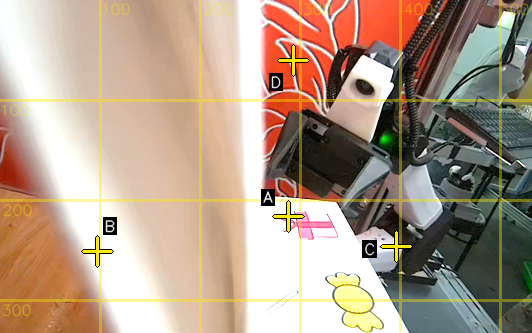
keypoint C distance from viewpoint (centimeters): 65.8
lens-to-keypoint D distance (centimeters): 72.6
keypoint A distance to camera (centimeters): 20.6
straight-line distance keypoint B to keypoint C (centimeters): 65.9
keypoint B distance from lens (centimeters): 7.0
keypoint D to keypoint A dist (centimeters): 56.7
